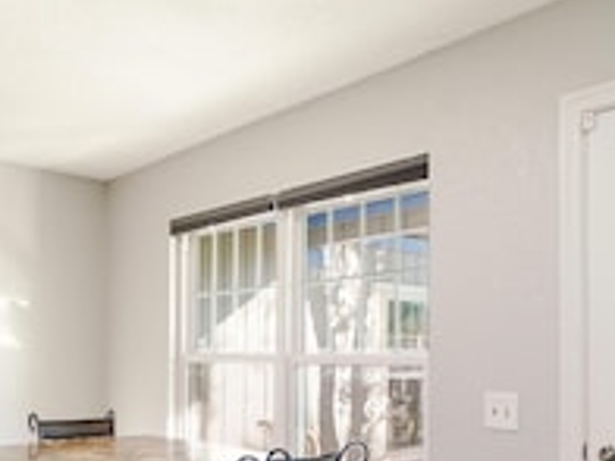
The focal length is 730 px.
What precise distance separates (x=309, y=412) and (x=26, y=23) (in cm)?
196

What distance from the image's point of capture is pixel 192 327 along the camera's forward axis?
4.17 m

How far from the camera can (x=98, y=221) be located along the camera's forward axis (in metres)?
4.76

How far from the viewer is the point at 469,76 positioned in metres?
2.81

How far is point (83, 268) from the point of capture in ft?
15.2

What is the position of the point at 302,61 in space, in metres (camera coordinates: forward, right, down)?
(3.06, -0.03, -0.63)

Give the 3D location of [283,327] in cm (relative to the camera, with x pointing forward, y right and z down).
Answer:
(348, -12, 50)

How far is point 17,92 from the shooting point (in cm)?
336

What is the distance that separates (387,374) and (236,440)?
3.57ft

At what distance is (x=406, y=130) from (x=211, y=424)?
1.95m

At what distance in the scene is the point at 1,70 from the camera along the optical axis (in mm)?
3125

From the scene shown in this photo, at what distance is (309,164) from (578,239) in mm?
1402

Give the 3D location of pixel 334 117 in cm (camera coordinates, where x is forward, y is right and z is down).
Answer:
(334, 11, -45)

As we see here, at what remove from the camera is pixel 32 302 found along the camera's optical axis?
4.38 metres

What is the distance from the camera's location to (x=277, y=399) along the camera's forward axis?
3441 mm

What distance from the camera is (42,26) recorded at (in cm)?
275
